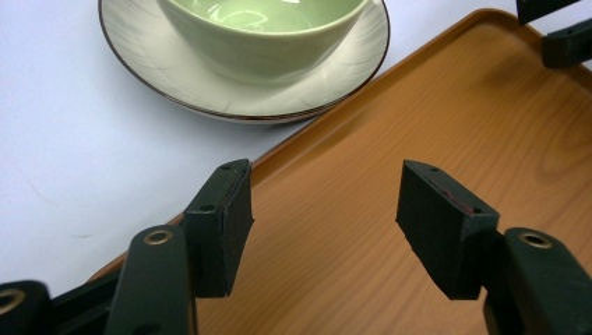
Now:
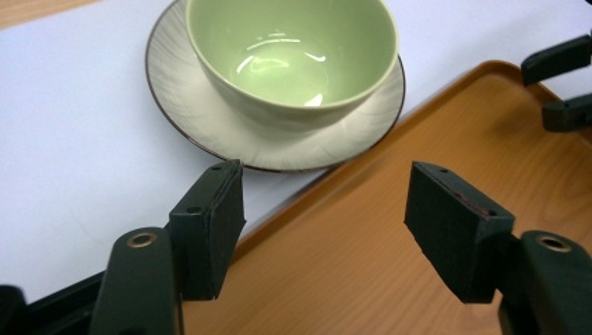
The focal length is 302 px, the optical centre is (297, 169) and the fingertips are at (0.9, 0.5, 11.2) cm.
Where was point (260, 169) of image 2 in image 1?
[232, 117]
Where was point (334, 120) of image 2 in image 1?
[312, 65]
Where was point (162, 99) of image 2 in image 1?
[121, 47]
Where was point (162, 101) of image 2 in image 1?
[121, 49]
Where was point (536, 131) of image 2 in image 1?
[533, 82]
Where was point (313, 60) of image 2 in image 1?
[286, 3]
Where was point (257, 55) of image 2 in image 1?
[227, 3]
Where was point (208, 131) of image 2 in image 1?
[176, 83]
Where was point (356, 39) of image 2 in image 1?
out of view
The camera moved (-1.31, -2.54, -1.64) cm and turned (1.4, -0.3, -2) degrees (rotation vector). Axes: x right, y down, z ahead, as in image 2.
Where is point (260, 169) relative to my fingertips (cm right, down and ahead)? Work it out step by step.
In image 1: (232, 117)
Lens distortion: small
Corrected for the turn = (232, 117) rotated by (-1.4, 0.3, 2) degrees = (236, 122)
Disparity in y = 122 - 169 = -47 px
Pixels from centre = 122 - 169 = -47 px
Depth = (focal length * move down - pixels from centre * move ahead) / disparity = (302 * (-2.54) - (-47) * (-1.64)) / (-47) = (-767.08 - 77.08) / (-47) = -844.16 / (-47) = 18.0 cm
Right of the camera = (x - centre x) * depth / focal length = (260 - 297) * 18.0 / 302 = -2.2 cm
Down from the camera = (y - centre y) * depth / focal length = (169 - 169) * 18.0 / 302 = 0.0 cm
Offset = (right, down, depth) - fingertips = (-2.2, 0.0, 18.0) - (0.9, 0.5, 11.2) = (-3.1, -0.5, 6.8) cm
Between the fingers? no
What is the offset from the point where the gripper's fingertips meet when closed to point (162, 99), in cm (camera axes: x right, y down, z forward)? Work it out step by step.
In image 1: (121, 47)
Lens distortion: small
Corrected for the turn = (121, 47) rotated by (-1.4, 0.3, 2) degrees = (129, 50)
Disparity in y = 50 - 99 = -49 px
Pixels from centre = 50 - 169 = -119 px
Depth = (focal length * move down - pixels from centre * move ahead) / disparity = (302 * (-2.54) - (-119) * (-1.64)) / (-49) = (-767.08 - 195.16) / (-49) = -962.24 / (-49) = 19.6 cm
Right of the camera = (x - centre x) * depth / focal length = (162 - 297) * 19.6 / 302 = -8.8 cm
Down from the camera = (y - centre y) * depth / focal length = (99 - 169) * 19.6 / 302 = -4.5 cm
Offset = (right, down, depth) - fingertips = (-8.8, -4.5, 19.6) - (0.9, 0.5, 11.2) = (-9.7, -5.0, 8.4) cm
Between the fingers? no
